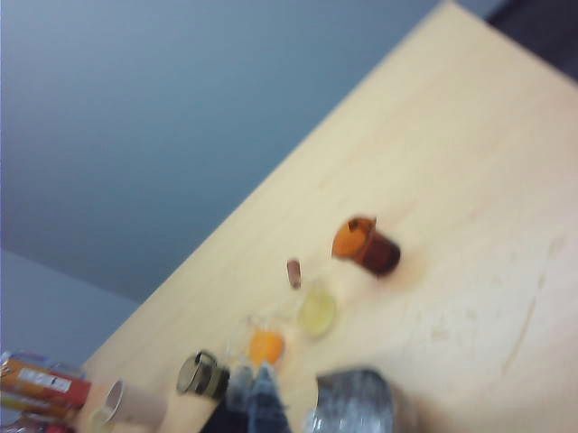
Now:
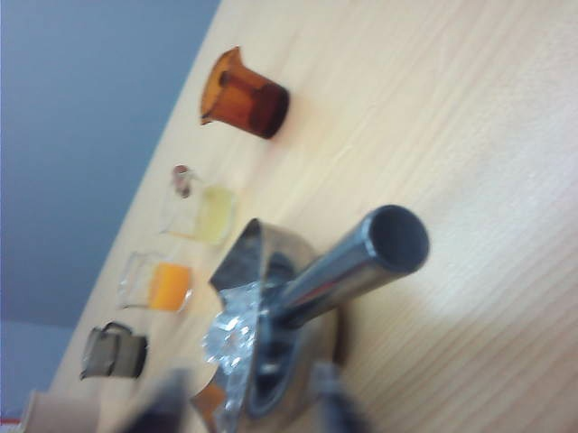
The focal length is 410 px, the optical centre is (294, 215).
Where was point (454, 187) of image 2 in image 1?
[517, 417]
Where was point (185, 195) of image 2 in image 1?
[294, 287]
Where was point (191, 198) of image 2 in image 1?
[298, 292]
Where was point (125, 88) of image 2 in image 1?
[214, 100]
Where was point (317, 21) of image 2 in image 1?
[436, 207]
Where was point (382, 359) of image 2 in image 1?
out of view
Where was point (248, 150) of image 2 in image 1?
[354, 270]
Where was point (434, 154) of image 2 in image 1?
[509, 386]
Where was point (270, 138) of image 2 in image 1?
[377, 276]
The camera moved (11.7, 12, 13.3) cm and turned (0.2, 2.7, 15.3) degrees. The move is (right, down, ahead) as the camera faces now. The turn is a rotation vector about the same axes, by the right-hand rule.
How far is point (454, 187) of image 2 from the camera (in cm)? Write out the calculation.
Match in image 1: (517, 417)
Lens distortion: small
Without the rotation = (517, 417) rotated by (-0.2, -2.7, -15.3) degrees = (537, 351)
Parallax in y = 351 - 187 = 164 px
Pixels from centre = 351 - 215 = 136 px
Depth = (focal length * move down - pixels from centre * move ahead) / parallax = (410 * 12 - 136 * 13.3) / 164 = (4920 - 1808.8) / 164 = 3111.2 / 164 = 19.0 cm
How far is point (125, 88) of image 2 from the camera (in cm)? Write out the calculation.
Match in image 1: (214, 100)
Lens distortion: small
Without the rotation = (214, 100) rotated by (-0.2, -2.7, -15.3) degrees = (166, 128)
Parallax in x = 166 - 125 = 41 px
Pixels from centre = 166 - 294 = -128 px
Depth = (focal length * move right - pixels from centre * move ahead) / parallax = (410 * 11.7 - (-128) * 13.3) / 41 = (4797 - (-1702.4)) / 41 = 6499.4 / 41 = 158.5 cm
